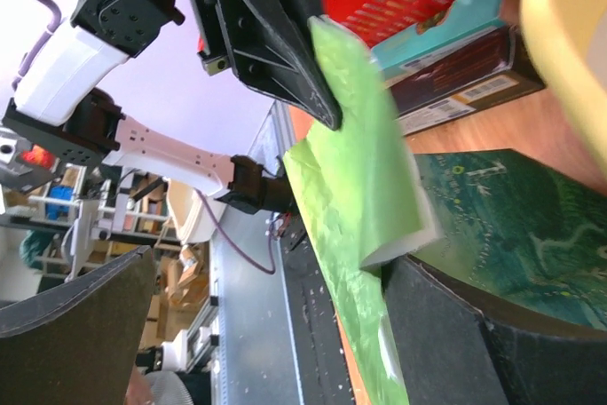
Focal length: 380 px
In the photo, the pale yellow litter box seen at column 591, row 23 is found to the right of the gripper.
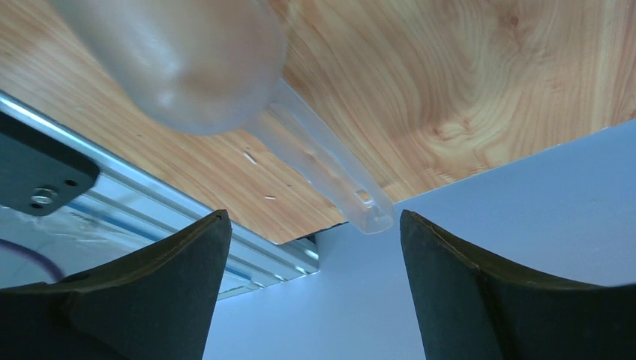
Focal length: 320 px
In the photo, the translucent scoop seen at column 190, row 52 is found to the left of the gripper.
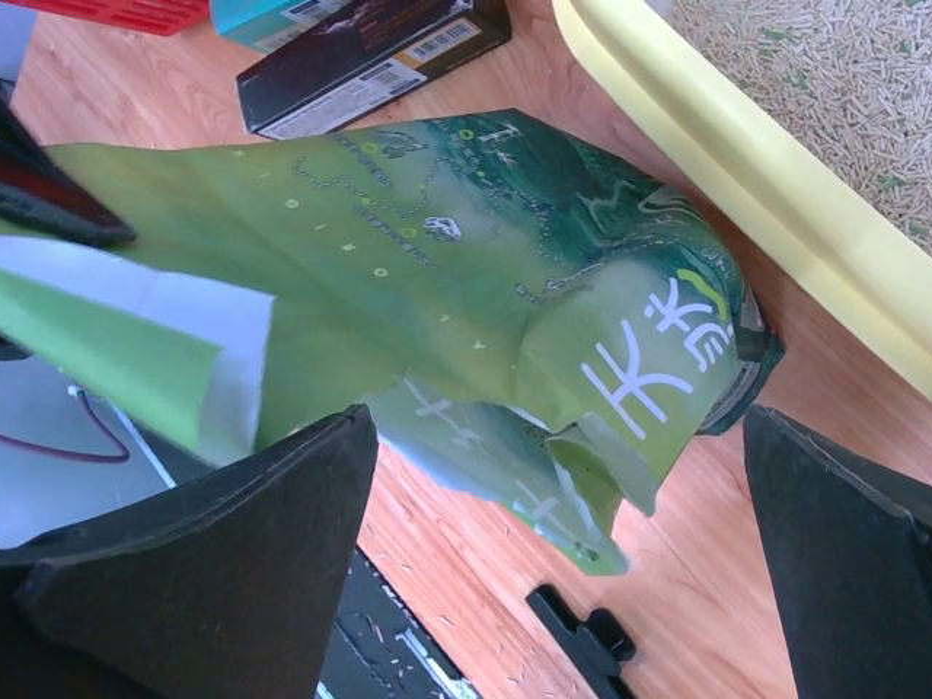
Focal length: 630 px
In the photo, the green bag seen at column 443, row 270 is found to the left of the gripper.
